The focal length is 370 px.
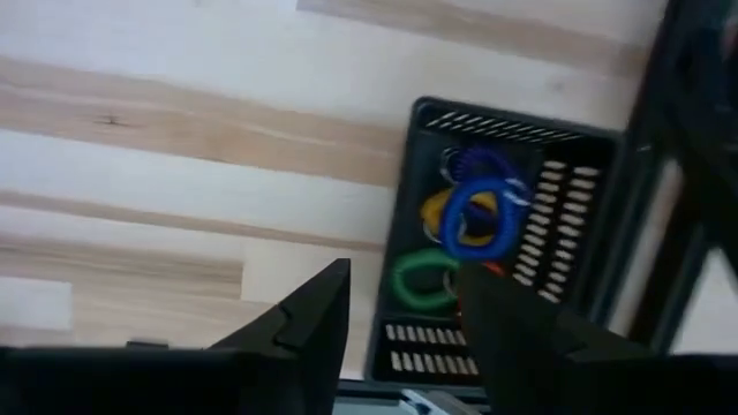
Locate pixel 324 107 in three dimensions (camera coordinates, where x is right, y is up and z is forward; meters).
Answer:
(-0.026, 0.059, 0.217)

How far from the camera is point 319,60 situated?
21.0cm

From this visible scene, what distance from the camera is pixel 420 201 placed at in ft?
0.770

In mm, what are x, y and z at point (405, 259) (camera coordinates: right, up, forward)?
(22, -31, 234)

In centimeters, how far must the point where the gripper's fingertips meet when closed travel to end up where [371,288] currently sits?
14.6

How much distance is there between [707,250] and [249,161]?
30.1cm

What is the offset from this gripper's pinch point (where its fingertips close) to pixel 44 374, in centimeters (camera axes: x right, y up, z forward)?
(-4.1, 0.3, -7.4)

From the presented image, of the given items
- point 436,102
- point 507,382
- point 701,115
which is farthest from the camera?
point 701,115

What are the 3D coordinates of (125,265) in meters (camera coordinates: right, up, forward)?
(-0.149, -0.034, 0.227)

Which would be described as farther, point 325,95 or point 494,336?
point 325,95

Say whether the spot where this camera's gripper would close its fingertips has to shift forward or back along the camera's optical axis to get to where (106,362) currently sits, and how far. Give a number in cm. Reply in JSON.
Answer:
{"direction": "back", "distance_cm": 7.4}

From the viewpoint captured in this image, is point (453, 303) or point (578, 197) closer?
point (578, 197)

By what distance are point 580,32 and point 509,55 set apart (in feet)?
0.151

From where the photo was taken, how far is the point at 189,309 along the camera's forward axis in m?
0.239

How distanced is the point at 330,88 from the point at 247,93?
1.84 inches

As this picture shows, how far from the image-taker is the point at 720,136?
188 millimetres

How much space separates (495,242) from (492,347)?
153 mm

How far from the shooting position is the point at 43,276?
0.732 feet

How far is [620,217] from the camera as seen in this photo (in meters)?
0.236

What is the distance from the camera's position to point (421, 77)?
0.720 ft

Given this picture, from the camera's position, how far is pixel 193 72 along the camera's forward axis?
205 mm

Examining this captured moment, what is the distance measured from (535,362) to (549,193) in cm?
18.2

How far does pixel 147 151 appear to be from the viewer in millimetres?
212

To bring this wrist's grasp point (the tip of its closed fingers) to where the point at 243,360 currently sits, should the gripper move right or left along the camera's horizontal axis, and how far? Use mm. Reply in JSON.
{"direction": "left", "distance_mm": 23}

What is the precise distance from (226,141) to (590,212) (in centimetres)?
20.4

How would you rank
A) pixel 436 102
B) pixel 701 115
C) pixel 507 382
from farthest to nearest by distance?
pixel 701 115
pixel 436 102
pixel 507 382
